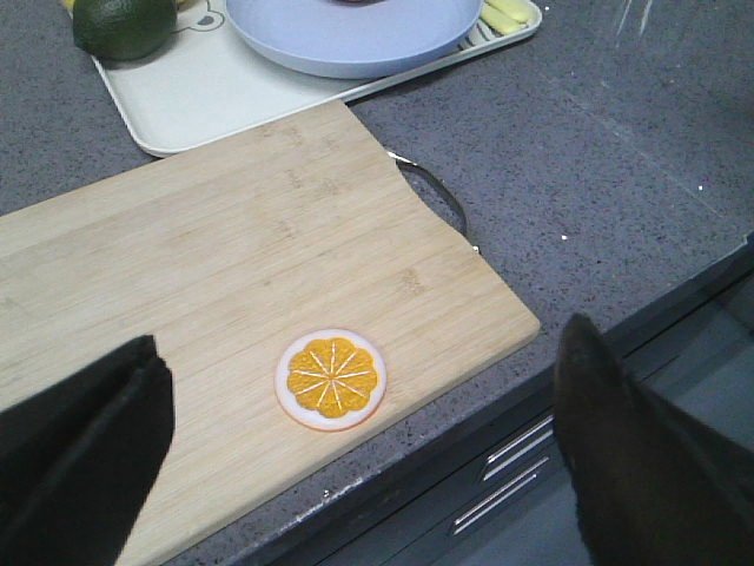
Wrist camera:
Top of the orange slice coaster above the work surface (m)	0.016
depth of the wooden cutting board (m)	0.358
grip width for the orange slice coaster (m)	0.057
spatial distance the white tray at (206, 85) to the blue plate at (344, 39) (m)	0.131
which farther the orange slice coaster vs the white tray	white tray
